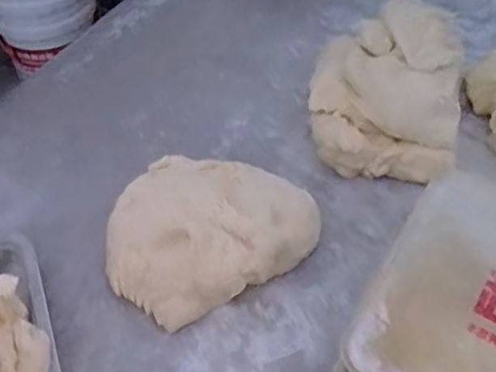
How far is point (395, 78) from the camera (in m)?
0.621
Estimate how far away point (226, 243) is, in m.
0.558
